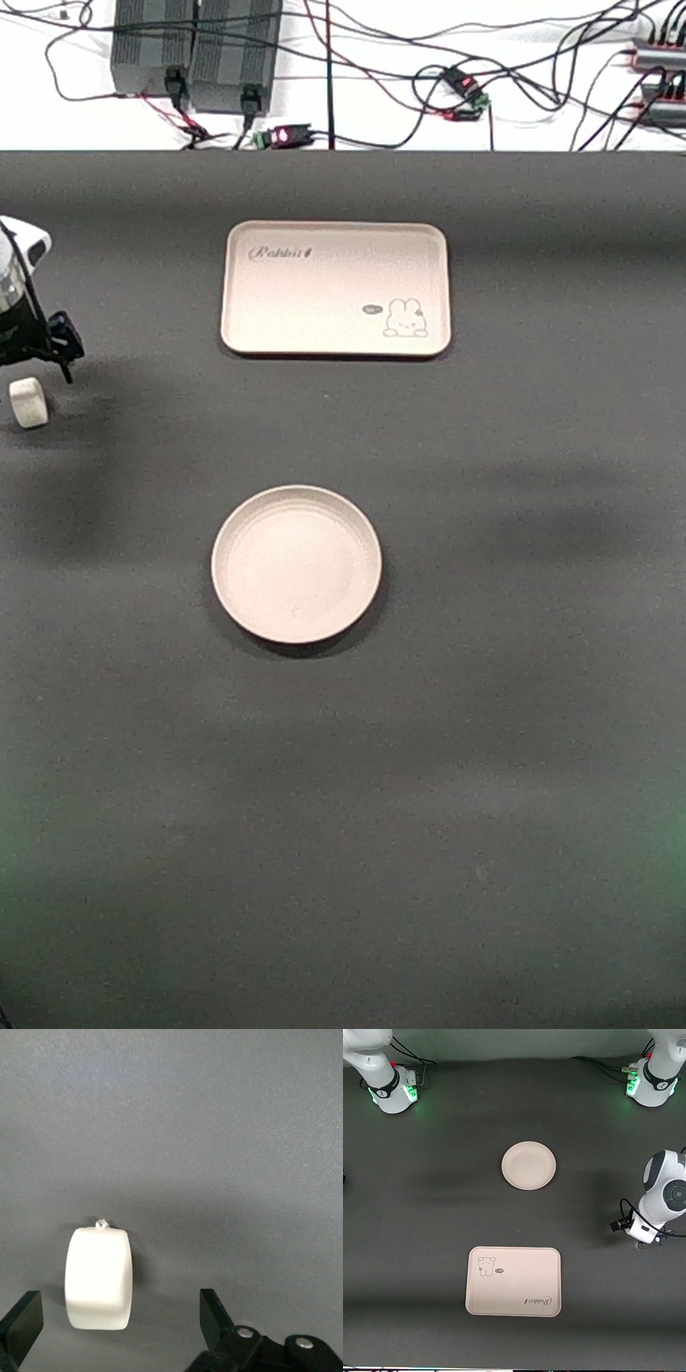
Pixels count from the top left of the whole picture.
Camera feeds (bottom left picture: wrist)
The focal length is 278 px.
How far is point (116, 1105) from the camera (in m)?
0.167
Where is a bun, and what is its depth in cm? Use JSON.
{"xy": [98, 1278], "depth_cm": 15.1}
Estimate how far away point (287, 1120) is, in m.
0.167
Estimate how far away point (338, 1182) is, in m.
0.176
